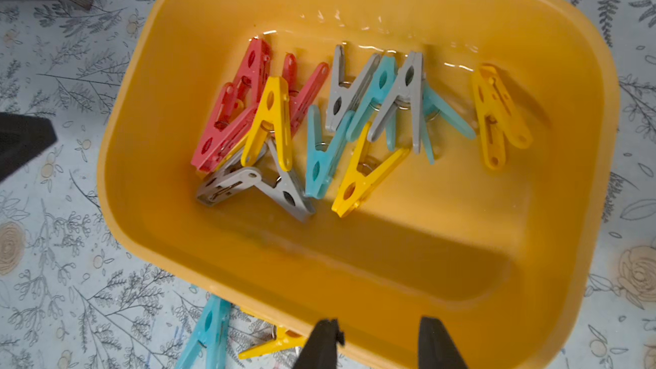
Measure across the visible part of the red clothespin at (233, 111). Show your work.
Actual size ~ 9.3 cm
Opposite edges: (208, 171), (264, 40)
Apparent size = sqrt((264 - 208)**2 + (171 - 40)**2) = 142 px
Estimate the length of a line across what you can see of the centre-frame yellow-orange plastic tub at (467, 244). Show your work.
Actual size ~ 24.5 cm
Opposite edges: (114, 107), (600, 213)
Apparent size = sqrt((600 - 114)**2 + (213 - 107)**2) = 497 px
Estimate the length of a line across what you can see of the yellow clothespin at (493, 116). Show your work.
Actual size ~ 2.4 cm
Opposite edges: (477, 119), (519, 112)
Apparent size = sqrt((519 - 477)**2 + (119 - 112)**2) = 43 px
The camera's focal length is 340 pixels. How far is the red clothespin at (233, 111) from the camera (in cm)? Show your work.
Depth = focal length * actual size / apparent size = 340 * 9.3 / 142 = 22.3 cm
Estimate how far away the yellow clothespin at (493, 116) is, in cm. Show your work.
Depth = focal length * actual size / apparent size = 340 * 2.4 / 43 = 19.0 cm
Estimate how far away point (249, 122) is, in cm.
22.7
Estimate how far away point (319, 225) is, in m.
0.22
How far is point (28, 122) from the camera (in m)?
0.21
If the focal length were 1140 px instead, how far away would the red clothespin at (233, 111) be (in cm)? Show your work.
Depth = focal length * actual size / apparent size = 1140 * 9.3 / 142 = 74.7 cm
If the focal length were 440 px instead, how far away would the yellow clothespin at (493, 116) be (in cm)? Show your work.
Depth = focal length * actual size / apparent size = 440 * 2.4 / 43 = 24.6 cm
